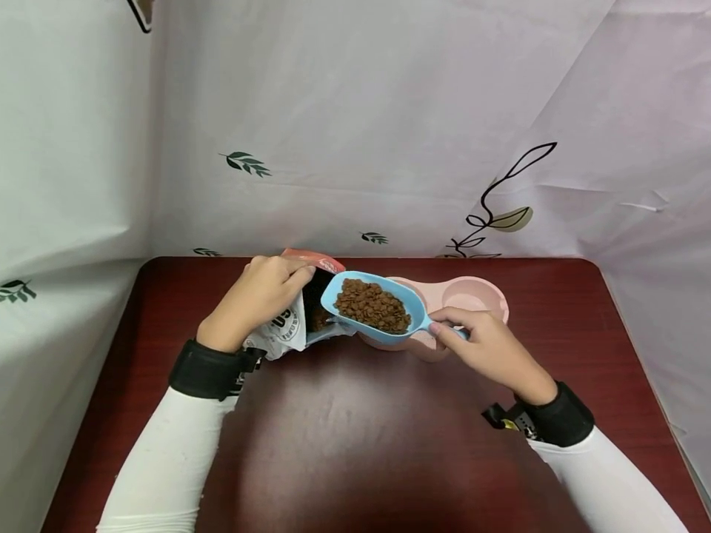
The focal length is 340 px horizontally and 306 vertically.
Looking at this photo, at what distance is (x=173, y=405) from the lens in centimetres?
34.8

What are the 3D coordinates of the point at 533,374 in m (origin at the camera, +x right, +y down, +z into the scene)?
(0.192, 0.130, 0.360)

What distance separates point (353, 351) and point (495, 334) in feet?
1.036

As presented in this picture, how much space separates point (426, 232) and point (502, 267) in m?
0.284

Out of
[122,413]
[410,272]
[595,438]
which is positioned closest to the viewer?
[595,438]

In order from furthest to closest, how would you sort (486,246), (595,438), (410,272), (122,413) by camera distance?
1. (410,272)
2. (486,246)
3. (122,413)
4. (595,438)

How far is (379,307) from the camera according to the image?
0.446 meters

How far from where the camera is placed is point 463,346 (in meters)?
0.383

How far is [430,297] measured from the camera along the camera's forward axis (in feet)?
2.125

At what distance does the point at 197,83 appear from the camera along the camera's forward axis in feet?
1.171

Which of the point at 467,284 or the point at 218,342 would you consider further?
the point at 467,284

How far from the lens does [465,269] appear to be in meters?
0.822

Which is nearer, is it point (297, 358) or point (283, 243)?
point (297, 358)

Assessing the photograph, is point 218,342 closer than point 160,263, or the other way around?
point 218,342

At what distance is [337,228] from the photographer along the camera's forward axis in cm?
63.6

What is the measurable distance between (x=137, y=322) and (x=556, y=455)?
0.689 meters

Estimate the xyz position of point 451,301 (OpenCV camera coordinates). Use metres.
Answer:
(0.183, 0.075, 0.648)

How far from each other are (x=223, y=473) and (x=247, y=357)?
301mm

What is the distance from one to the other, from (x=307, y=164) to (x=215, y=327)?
268 mm

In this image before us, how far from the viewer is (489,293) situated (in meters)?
0.647

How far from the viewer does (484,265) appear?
80.7 cm

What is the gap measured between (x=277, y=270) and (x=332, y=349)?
0.950 ft

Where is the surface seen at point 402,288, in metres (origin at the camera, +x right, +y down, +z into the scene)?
(0.063, 0.033, 0.457)
